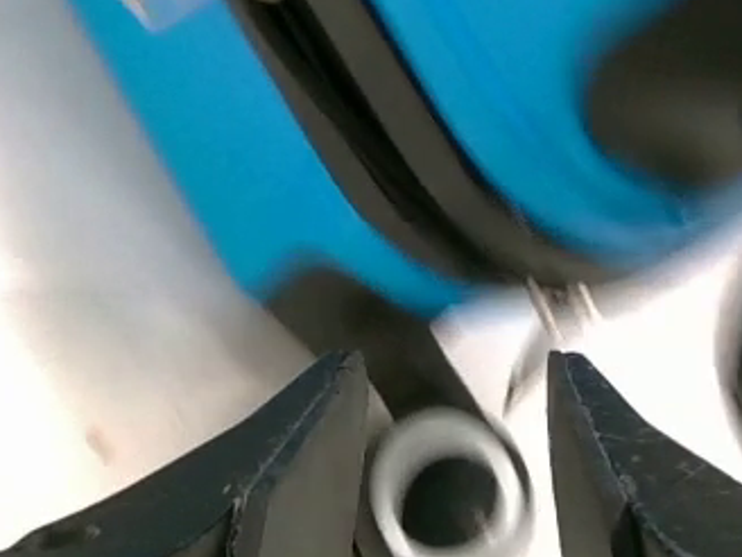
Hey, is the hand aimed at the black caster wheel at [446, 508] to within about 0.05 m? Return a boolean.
False
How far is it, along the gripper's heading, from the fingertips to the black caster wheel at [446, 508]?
1.0 in
